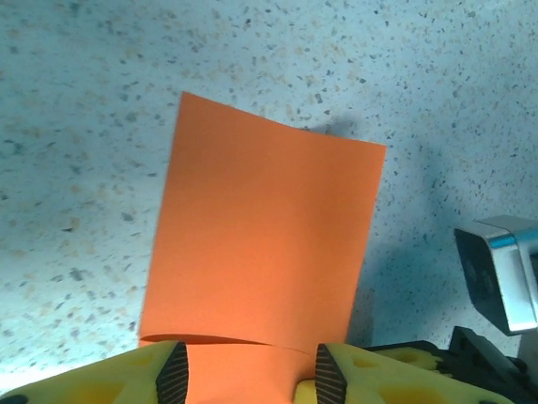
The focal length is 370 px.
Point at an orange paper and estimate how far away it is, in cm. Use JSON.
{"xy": [269, 204], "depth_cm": 16.0}
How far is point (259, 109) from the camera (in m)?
0.151
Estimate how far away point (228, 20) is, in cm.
13.8
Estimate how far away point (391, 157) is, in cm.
19.3
